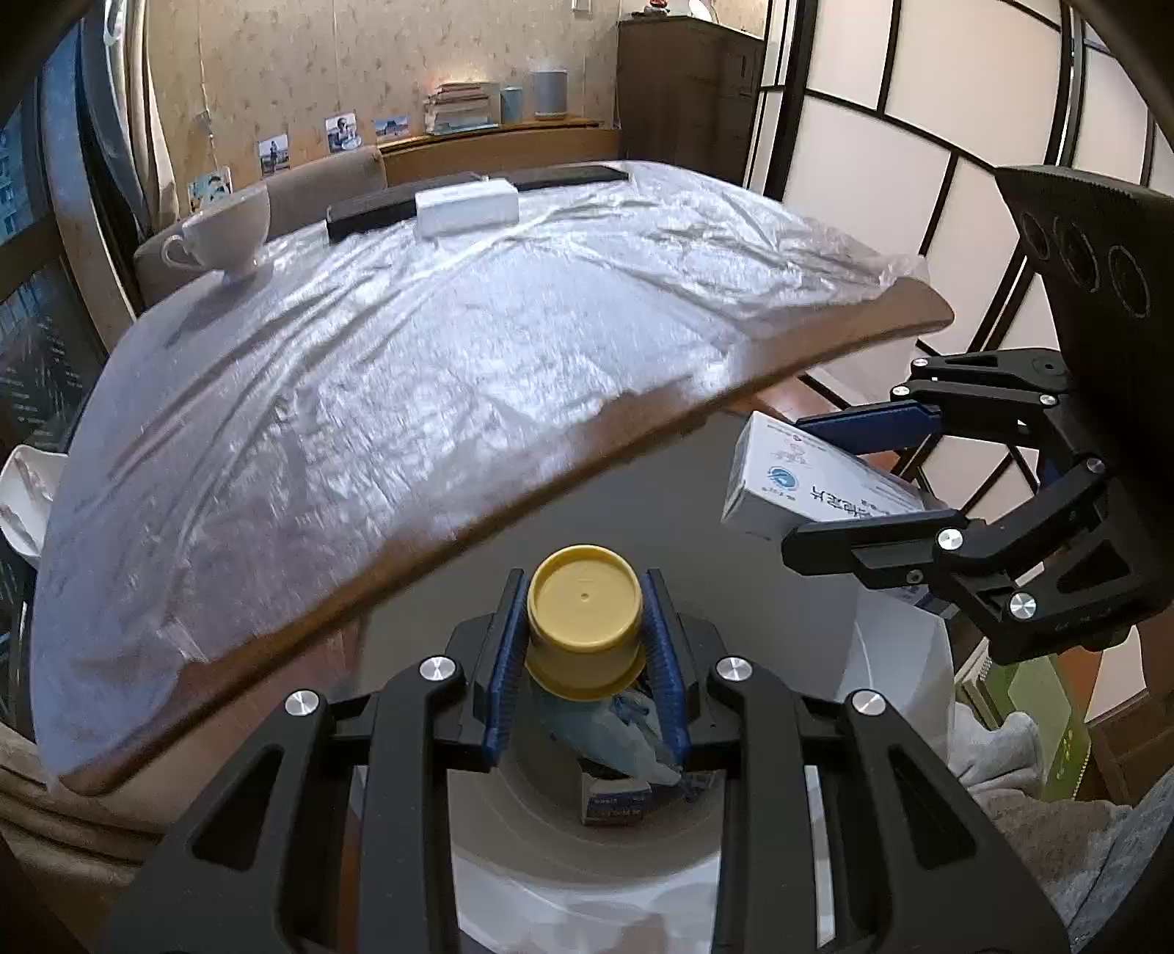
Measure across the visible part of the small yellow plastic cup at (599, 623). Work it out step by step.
True size ≈ 2.2 cm
Edges: (530, 623), (640, 623)
Size in the image = 640 − 530 = 110 px
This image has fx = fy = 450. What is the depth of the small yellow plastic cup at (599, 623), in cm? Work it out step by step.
Depth = focal length × true size / size in the image = 450 × 2.2 / 110 = 9.0 cm
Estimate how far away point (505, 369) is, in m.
0.170
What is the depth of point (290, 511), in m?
0.123
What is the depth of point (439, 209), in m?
0.269
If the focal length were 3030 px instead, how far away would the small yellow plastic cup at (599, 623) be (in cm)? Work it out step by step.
Depth = focal length × true size / size in the image = 3030 × 2.2 / 110 = 60.6 cm
